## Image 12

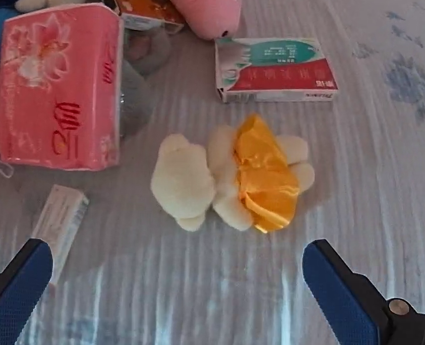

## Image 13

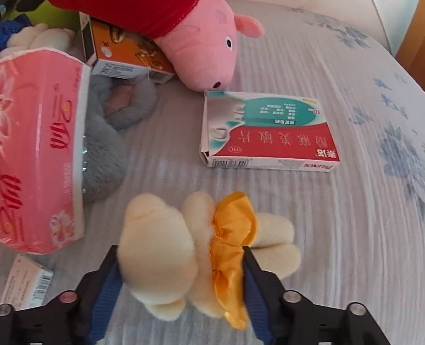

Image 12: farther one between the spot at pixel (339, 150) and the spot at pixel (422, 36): The spot at pixel (422, 36).
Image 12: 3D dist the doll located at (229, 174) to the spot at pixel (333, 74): 17.2 centimeters.
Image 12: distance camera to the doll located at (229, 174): 19.5 centimeters.
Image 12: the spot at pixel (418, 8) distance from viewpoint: 35.8 centimeters.
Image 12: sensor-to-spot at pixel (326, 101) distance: 26.4 centimeters.
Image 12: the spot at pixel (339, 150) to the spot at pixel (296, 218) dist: 7.3 centimeters.
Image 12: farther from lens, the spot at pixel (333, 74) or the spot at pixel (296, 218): The spot at pixel (333, 74).
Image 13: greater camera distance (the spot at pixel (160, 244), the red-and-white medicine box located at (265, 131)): The red-and-white medicine box located at (265, 131).
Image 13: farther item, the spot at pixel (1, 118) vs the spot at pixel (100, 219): The spot at pixel (100, 219).
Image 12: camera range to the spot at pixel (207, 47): 29.4 centimeters.
